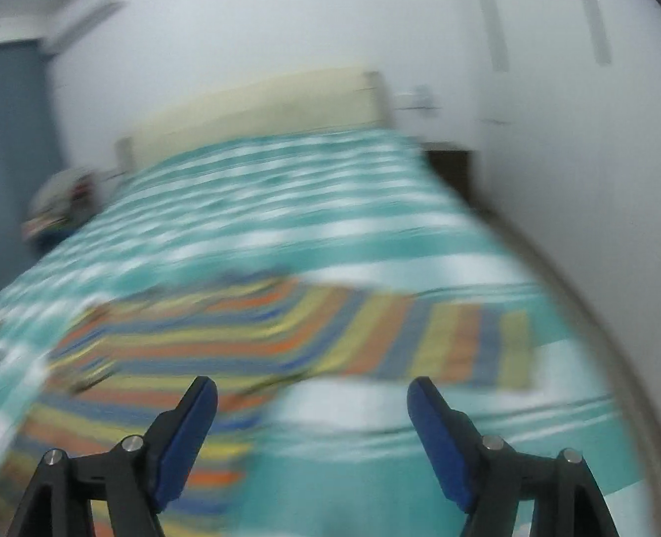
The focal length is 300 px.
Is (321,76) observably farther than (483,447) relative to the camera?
Yes

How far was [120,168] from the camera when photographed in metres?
1.813

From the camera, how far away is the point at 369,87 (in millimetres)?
1416

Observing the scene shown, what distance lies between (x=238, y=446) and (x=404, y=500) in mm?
146

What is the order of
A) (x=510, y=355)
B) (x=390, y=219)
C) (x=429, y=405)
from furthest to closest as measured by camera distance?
(x=390, y=219)
(x=510, y=355)
(x=429, y=405)

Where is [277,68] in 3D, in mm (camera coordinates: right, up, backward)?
(-283, 1191, -1496)

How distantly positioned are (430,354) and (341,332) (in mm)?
100

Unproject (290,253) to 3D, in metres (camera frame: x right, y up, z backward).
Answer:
(-0.068, 0.026, -0.516)

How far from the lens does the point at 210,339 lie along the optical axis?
0.352 meters

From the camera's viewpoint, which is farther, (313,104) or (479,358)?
(313,104)

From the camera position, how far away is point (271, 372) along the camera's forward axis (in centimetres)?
29.4

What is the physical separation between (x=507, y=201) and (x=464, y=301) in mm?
1443

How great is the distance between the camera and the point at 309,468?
20.0 cm

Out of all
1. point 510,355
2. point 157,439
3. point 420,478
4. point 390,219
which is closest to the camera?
point 157,439

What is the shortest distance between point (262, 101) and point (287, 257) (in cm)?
135.4

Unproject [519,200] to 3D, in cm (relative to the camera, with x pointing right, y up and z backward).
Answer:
(96.2, 36.5, -130.2)

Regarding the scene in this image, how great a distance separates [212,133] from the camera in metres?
1.516

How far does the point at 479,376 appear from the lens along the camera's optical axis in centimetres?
24.6

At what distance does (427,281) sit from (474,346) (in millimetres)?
121

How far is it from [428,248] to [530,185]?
1144mm

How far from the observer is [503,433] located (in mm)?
191

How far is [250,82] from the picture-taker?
153.7cm

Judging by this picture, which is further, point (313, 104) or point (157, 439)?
point (313, 104)
